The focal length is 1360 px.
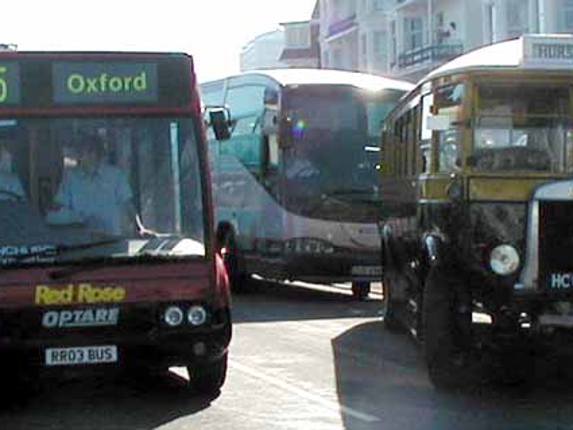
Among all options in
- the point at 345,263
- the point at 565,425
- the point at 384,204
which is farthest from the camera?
the point at 345,263

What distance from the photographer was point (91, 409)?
1048 cm

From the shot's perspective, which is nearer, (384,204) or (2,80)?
(2,80)

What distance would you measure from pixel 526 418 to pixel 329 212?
980 cm

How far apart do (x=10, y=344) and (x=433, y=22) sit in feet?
149

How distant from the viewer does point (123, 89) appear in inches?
407

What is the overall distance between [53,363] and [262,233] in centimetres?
1062

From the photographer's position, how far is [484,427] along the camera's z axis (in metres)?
9.42

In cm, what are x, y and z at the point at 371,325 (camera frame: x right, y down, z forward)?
(102, 133, 1633)

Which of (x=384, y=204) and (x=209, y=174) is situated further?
(x=384, y=204)

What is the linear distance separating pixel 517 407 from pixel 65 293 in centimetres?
349

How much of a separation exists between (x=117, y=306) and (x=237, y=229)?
11.4 metres

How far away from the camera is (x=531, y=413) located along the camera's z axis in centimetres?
1008

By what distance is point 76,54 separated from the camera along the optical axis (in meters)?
10.3

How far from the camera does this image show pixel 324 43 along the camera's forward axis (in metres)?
68.1

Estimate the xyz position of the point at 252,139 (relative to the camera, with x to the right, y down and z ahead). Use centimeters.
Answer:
(-51, -115, 2072)

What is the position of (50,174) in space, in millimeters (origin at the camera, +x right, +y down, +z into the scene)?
(-1768, -303, 10193)

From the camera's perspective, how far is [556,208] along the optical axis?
34.8 ft

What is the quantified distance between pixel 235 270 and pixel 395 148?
22.4 feet

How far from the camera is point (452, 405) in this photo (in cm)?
1035

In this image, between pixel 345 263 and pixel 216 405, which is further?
pixel 345 263

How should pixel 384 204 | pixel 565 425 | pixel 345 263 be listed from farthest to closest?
pixel 345 263 → pixel 384 204 → pixel 565 425

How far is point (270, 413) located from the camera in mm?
10109
